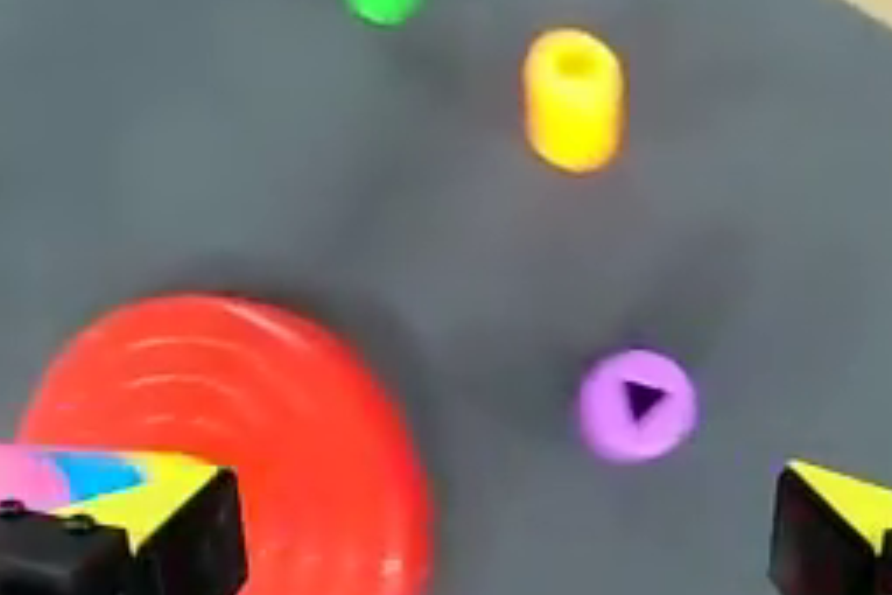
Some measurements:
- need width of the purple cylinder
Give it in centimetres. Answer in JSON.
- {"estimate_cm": 3.5}
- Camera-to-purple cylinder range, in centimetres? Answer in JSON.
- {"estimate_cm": 21.5}
